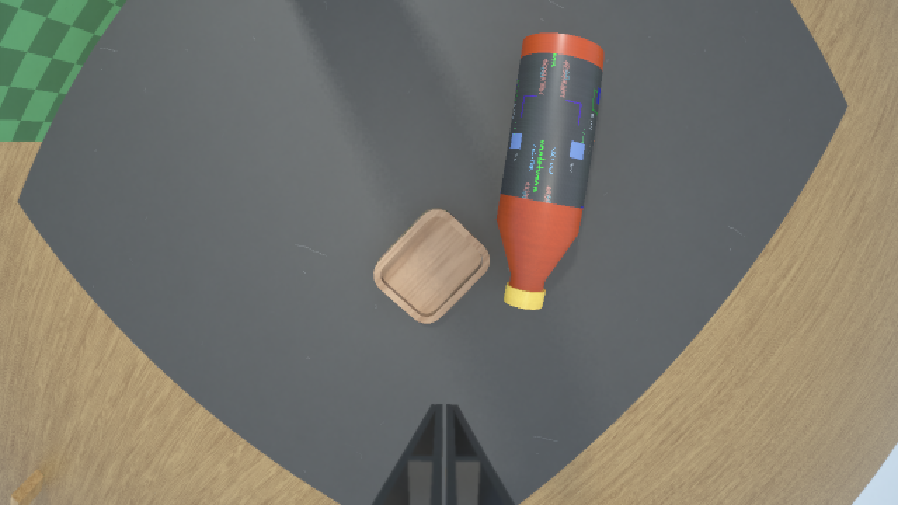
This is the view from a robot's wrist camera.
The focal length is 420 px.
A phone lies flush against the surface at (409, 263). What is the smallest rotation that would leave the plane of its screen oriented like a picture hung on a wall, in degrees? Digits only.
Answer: 90
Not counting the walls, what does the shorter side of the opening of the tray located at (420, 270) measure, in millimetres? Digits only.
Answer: 55
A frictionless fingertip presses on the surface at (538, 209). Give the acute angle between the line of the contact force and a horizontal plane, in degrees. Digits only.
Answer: 69
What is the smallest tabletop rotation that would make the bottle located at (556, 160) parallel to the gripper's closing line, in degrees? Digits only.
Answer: 82
